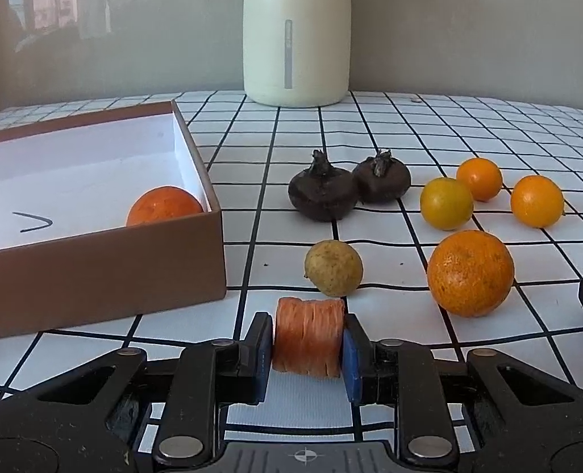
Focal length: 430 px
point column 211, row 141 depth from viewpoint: 38.2 cm
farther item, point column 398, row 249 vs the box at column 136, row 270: point column 398, row 249
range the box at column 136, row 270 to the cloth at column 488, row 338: 15.4 cm
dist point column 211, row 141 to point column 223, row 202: 12.6 cm
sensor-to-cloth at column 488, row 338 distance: 16.8 cm
